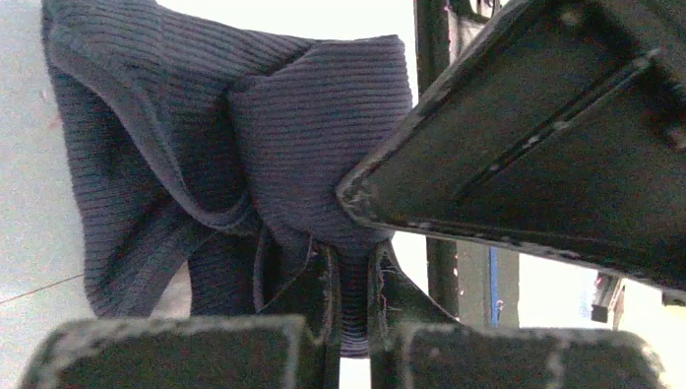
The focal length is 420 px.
[INFO] lens-to-spot at (86, 4) distance: 10.0 centimeters
[INFO] sensor-to-spot at (645, 12) distance: 6.5 centimeters
[INFO] spatial distance the spot at (60, 90) to the spot at (109, 300): 5.4 centimeters
[INFO] the spot at (109, 300) z distance from camera: 11.4 centimeters
[INFO] camera-to-spot at (662, 125) distance: 7.6 centimeters
